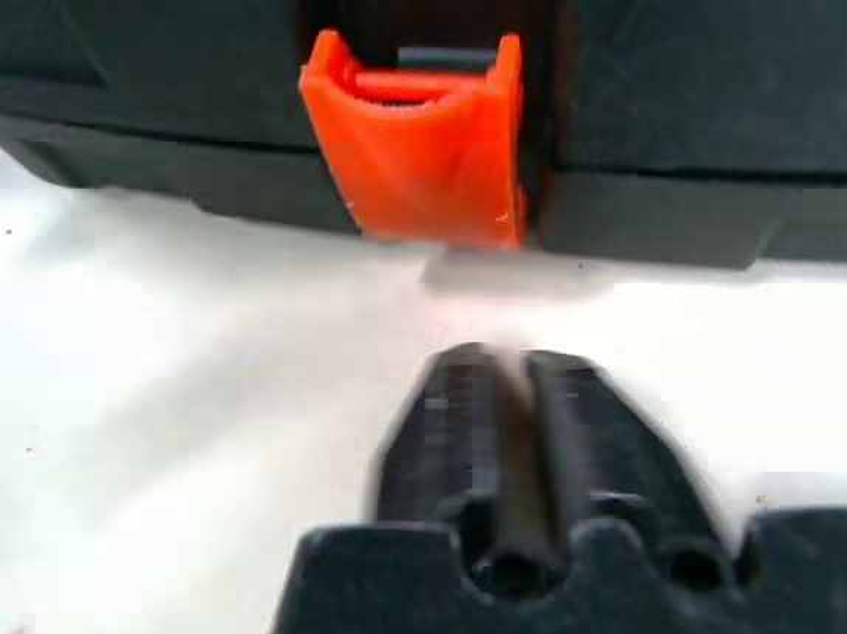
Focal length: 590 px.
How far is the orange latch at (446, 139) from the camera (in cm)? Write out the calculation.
Physical size ≈ 2.9 cm
Edges: (316, 136), (517, 141)
Size in pixels = √((517 − 316)² + (141 − 136)²) = 201 px
Distance = focal length × physical size ÷ size in pixels = 590 × 2.9 ÷ 201 = 8.5 cm
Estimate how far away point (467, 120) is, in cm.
7.7
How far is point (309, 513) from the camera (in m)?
0.098
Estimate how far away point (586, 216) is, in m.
0.099
